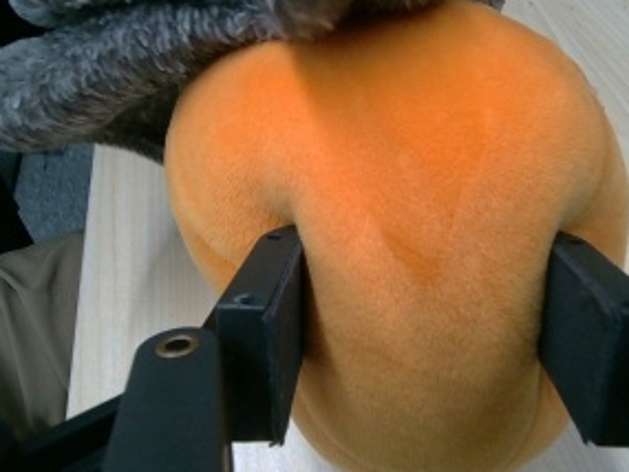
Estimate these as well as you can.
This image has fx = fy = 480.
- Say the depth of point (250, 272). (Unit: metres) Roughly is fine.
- 0.08 metres
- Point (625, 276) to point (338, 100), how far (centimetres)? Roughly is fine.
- 6 centimetres
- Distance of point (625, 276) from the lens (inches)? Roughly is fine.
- 3 inches
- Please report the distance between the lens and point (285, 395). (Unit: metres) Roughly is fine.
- 0.08 metres
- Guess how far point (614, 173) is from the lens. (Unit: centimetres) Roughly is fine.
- 9 centimetres
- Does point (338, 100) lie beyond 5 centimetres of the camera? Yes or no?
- yes
